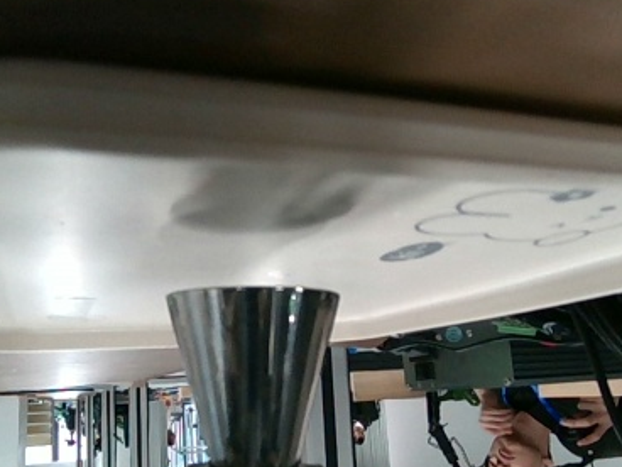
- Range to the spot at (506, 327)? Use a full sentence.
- The distance from the camera to the spot at (506, 327) is 42.1 cm.
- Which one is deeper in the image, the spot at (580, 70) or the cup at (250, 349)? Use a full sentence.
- Measured from the camera, the farther of the cup at (250, 349) and the spot at (580, 70) is the cup at (250, 349).
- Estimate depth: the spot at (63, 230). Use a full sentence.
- The estimated depth of the spot at (63, 230) from the camera is 14.6 cm.
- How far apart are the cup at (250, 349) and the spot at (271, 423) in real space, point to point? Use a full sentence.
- Taking depth into account, the cup at (250, 349) and the spot at (271, 423) are 1.7 cm apart.
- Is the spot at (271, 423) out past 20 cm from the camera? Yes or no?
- No.
